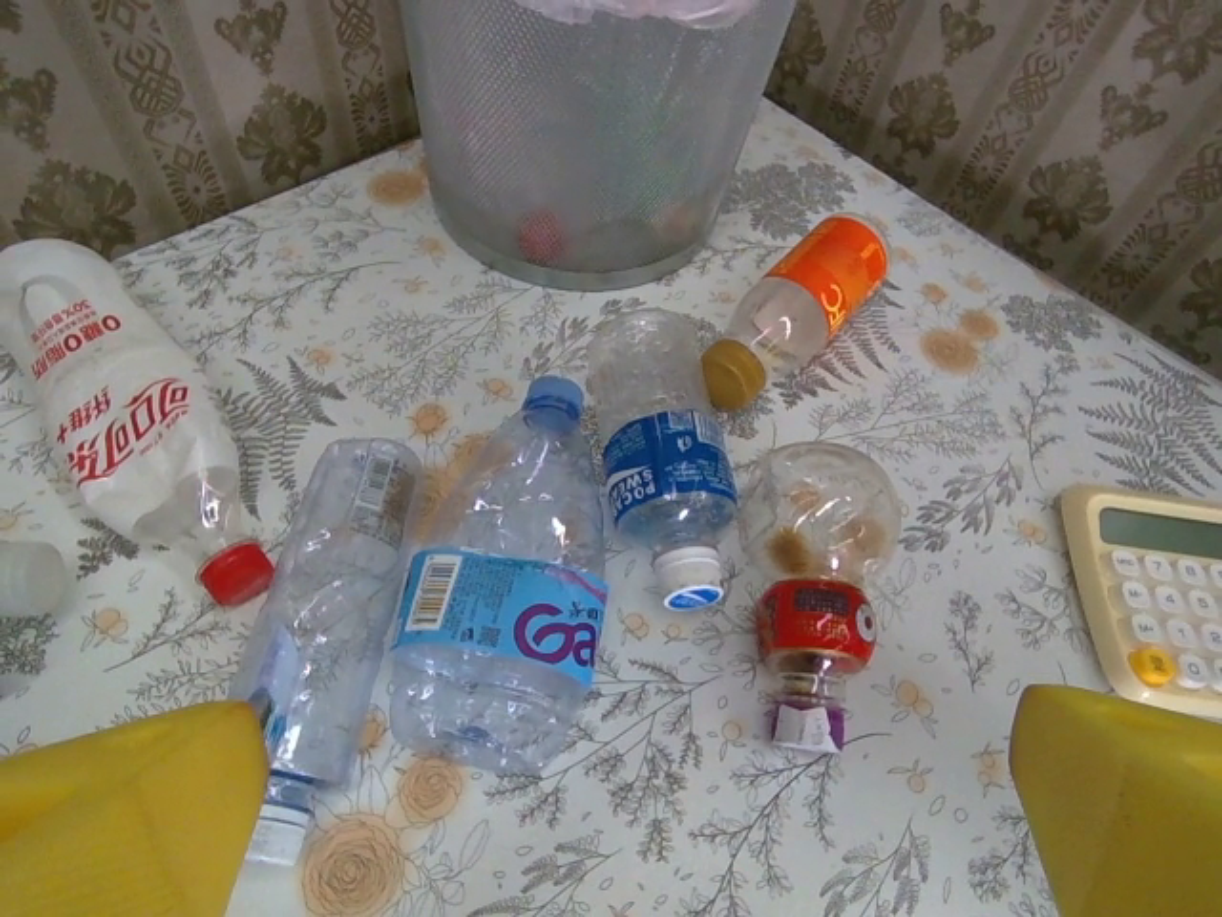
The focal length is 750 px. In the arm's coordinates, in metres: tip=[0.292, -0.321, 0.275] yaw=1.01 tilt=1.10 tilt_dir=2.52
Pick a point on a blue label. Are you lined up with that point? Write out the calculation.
Blue label: pixel (524, 610)
Going straight down, the gripper lands: below the picture
Offset right in the picture: about -0.020 m
Offset up in the picture: about 0.110 m
Picture right, in the arm's axes = (cos(yaw), sin(yaw)) = (cos(1.01), sin(1.01)) = (0.532, 0.847)
Picture up, in the arm's axes = (-sin(yaw), cos(yaw)) = (-0.847, 0.532)
Move = offset right * picture right + offset up * picture up = -0.020 * (0.532, 0.847) + 0.110 * (-0.847, 0.532) = (-0.104, 0.042) m
New position = tip + move = (0.292, -0.321) + (-0.104, 0.042) = (0.188, -0.279) m
Length of the move = sqrt((-0.104)^2 + 0.042^2) = 0.112 m
Lined up (within 0.02 m)? 0.112 >= 0.02, so no
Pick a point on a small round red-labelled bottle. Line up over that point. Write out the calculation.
Small round red-labelled bottle: pixel (821, 505)
Going straight down, the gripper lands: below the picture
Offset right in the picture: about 0.118 m
Offset up in the picture: about 0.165 m
Picture right, in the arm's axes = (cos(yaw), sin(yaw)) = (cos(1.01), sin(1.01)) = (0.532, 0.847)
Picture up, in the arm's axes = (-sin(yaw), cos(yaw)) = (-0.847, 0.532)
Move = offset right * picture right + offset up * picture up = 0.118 * (0.532, 0.847) + 0.165 * (-0.847, 0.532) = (-0.077, 0.188) m
New position = tip + move = (0.292, -0.321) + (-0.077, 0.188) = (0.215, -0.133) m
Length of the move = sqrt((-0.077)^2 + 0.188^2) = 0.203 m
Already lined up (within 0.02 m)? 0.203 >= 0.02, so no
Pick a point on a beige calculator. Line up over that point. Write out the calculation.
Beige calculator: pixel (1142, 549)
Going straight down, the gripper lands: below the picture
Offset right in the picture: about 0.318 m
Offset up in the picture: about 0.175 m
Picture right, in the arm's axes = (cos(yaw), sin(yaw)) = (cos(1.01), sin(1.01)) = (0.532, 0.847)
Picture up, in the arm's axes = (-sin(yaw), cos(yaw)) = (-0.847, 0.532)
Move = offset right * picture right + offset up * picture up = 0.318 * (0.532, 0.847) + 0.175 * (-0.847, 0.532) = (0.021, 0.362) m
New position = tip + move = (0.292, -0.321) + (0.021, 0.362) = (0.313, 0.041) m
Length of the move = sqrt(0.021^2 + 0.362^2) = 0.363 m
Already lined up (within 0.02 m)? 0.363 >= 0.02, so no
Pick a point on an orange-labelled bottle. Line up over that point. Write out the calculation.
Orange-labelled bottle: pixel (804, 300)
Going straight down, the gripper lands: below the picture
Offset right in the picture: about 0.133 m
Offset up in the picture: about 0.313 m
Picture right, in the arm's axes = (cos(yaw), sin(yaw)) = (cos(1.01), sin(1.01)) = (0.532, 0.847)
Picture up, in the arm's axes = (-sin(yaw), cos(yaw)) = (-0.847, 0.532)
Move = offset right * picture right + offset up * picture up = 0.133 * (0.532, 0.847) + 0.313 * (-0.847, 0.532) = (-0.194, 0.279) m
New position = tip + move = (0.292, -0.321) + (-0.194, 0.279) = (0.098, -0.042) m
Length of the move = sqrt((-0.194)^2 + 0.279^2) = 0.340 m
Already lined up (within 0.02 m)? 0.340 >= 0.02, so no
